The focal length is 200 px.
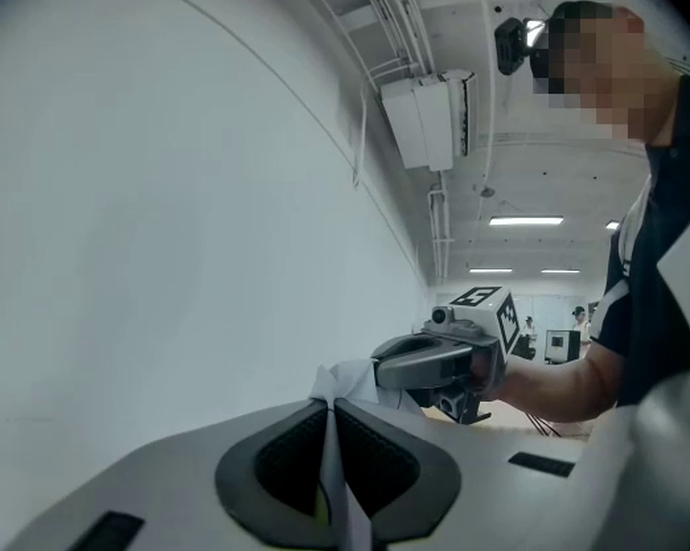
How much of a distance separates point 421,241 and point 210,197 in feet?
14.119

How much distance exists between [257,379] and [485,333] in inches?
22.65

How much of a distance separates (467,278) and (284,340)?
6.893 m

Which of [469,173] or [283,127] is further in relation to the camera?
[469,173]

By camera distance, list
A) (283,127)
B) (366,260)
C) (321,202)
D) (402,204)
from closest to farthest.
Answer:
(283,127)
(321,202)
(366,260)
(402,204)

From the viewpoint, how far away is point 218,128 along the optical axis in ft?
1.418

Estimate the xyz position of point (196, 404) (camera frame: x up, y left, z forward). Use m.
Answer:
(-0.297, 0.344, 0.333)

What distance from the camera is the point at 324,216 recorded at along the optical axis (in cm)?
89.9

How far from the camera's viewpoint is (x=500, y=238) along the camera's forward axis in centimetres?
485.5

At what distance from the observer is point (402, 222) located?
105.70 inches

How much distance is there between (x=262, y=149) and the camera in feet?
1.897

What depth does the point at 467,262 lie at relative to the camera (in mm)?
5854

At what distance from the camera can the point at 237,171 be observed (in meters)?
0.496

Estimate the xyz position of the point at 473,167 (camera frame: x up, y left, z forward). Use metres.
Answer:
(1.763, -2.067, 2.789)

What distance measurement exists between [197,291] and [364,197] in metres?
1.237

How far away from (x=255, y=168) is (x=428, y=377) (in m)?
0.679

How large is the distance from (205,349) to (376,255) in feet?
4.361

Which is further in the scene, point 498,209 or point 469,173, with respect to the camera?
point 498,209

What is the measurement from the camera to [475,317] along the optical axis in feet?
0.657

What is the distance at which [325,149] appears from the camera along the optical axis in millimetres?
942

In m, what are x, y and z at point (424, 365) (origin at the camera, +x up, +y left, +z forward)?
(-0.077, -0.071, 0.158)

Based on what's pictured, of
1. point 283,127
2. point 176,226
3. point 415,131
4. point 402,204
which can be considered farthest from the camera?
point 402,204

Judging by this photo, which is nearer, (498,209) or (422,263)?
(498,209)
